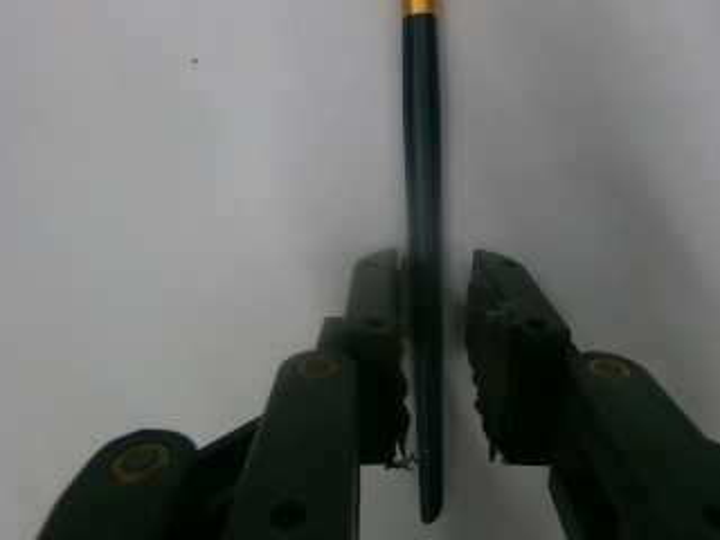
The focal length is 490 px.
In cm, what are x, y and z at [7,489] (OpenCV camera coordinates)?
(-8.4, 5.3, 12.1)

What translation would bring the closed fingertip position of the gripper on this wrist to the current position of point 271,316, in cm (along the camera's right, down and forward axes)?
(-3.5, 0.4, 0.1)

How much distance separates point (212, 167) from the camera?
0.366 feet

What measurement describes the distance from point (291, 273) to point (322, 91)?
0.041 metres

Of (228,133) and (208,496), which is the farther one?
(228,133)

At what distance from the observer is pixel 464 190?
10.8cm

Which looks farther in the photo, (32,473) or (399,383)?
(32,473)

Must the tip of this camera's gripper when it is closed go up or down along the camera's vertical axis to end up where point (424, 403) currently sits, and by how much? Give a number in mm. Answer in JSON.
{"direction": "down", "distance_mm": 24}

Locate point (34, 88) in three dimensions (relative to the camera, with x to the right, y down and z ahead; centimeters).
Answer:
(-7.3, -4.1, 11.3)

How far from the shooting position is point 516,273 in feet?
0.273

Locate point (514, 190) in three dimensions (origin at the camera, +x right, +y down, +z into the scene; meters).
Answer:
(0.034, -0.018, 0.107)

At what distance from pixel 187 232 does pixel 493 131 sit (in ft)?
0.237

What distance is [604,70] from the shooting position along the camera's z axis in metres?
0.104

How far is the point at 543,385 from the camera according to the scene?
71mm

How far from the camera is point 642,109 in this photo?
0.340 feet

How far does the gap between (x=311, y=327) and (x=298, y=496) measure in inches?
2.53

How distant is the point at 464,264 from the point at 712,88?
66 mm

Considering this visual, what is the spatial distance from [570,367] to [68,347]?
11.0cm

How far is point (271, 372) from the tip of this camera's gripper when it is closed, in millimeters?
39

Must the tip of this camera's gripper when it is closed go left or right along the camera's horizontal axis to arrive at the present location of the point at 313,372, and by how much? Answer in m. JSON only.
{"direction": "left", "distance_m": 0.021}

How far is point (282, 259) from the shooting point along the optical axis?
112mm

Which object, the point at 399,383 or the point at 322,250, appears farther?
the point at 322,250

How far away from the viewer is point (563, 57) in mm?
104

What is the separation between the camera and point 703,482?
0.048 metres

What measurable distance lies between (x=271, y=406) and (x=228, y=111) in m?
0.073
